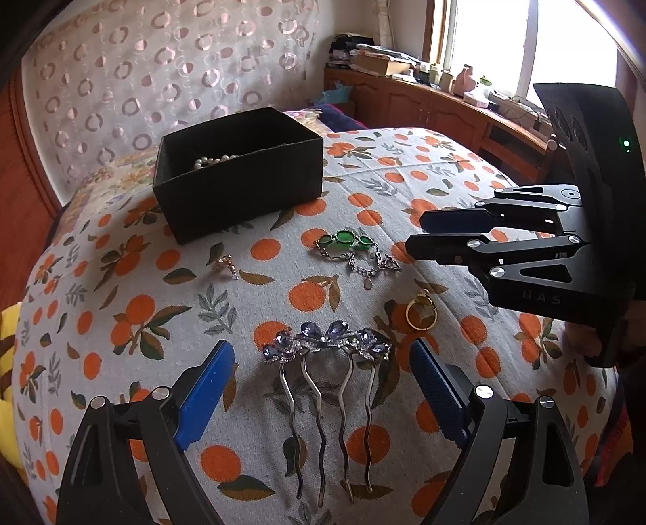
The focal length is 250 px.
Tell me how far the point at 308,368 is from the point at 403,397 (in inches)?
2.06

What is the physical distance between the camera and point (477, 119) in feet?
2.912

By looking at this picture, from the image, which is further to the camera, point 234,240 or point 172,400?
point 234,240

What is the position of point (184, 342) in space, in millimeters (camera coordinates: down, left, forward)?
(40, 81, 126)

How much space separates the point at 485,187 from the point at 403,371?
0.860 ft

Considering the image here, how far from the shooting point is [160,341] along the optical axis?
0.124 metres

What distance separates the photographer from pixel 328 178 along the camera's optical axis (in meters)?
0.232

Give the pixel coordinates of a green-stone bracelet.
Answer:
(351, 244)

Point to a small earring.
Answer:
(226, 264)

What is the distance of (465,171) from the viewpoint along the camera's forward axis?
0.889ft

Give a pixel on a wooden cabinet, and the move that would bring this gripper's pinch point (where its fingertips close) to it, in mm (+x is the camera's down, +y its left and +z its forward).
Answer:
(444,105), offset (-964, -666, 875)

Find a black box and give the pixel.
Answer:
(242, 178)

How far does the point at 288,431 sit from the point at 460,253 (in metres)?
0.131

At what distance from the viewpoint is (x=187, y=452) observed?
88 millimetres

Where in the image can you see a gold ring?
(420, 313)

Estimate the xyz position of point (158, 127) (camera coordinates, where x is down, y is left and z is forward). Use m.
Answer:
(-1.112, 1.242, 1.319)

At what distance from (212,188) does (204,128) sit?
4.81 inches

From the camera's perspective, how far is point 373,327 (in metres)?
0.137

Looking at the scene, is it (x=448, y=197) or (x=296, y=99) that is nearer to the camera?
(x=448, y=197)

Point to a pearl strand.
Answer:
(214, 161)

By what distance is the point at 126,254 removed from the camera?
0.166m

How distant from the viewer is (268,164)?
0.160 m

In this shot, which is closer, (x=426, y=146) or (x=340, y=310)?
(x=340, y=310)
